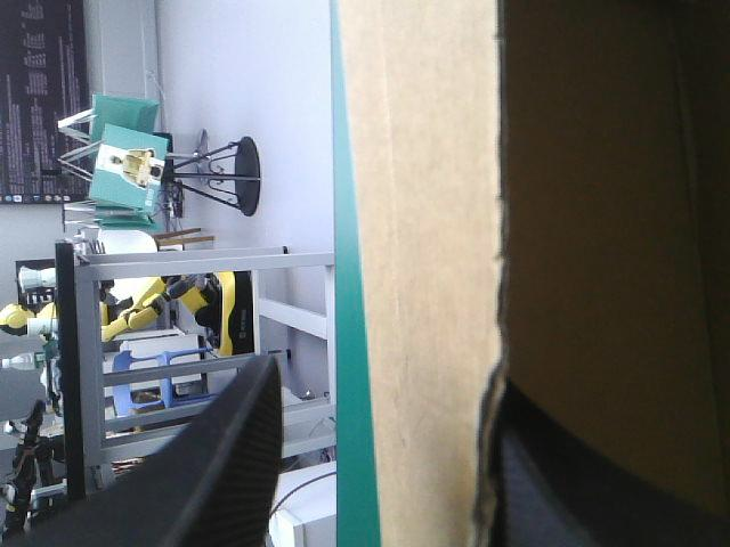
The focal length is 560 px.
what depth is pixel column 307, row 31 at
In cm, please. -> 281.0 centimeters.
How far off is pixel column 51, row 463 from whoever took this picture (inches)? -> 84.5 inches.
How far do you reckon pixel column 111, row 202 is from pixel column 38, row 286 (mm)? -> 643 millimeters.
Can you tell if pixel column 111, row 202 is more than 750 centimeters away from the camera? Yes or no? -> No.
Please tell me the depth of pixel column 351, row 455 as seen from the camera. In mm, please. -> 597 millimeters.
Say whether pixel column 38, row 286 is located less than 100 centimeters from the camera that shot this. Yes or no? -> No.
